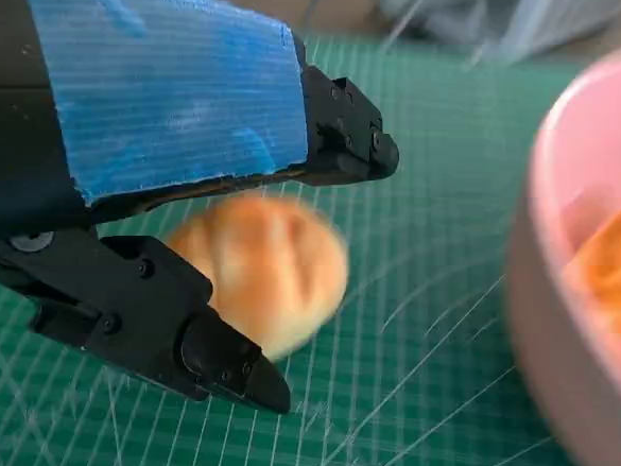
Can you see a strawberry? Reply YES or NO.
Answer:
NO
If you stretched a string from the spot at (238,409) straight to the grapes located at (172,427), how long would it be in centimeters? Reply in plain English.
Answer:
I can't tell, because I don't see any grapes.
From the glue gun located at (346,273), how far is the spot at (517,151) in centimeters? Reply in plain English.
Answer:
I can't tell, because I don't see any glue gun.
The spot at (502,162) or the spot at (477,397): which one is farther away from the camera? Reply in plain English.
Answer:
The more distant is the spot at (502,162).
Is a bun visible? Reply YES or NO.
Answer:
YES
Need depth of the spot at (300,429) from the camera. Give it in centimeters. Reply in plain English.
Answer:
It's roughly 15.7cm from the lens.
